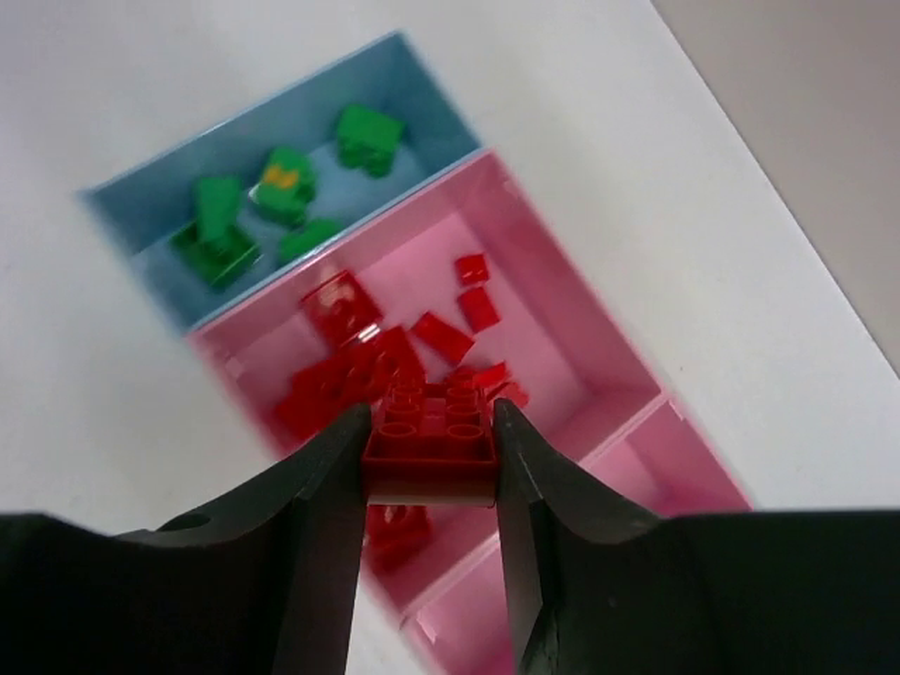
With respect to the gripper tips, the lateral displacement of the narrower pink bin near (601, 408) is 0.086 m to the right.
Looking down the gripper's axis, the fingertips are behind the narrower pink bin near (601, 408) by 0.085 m.
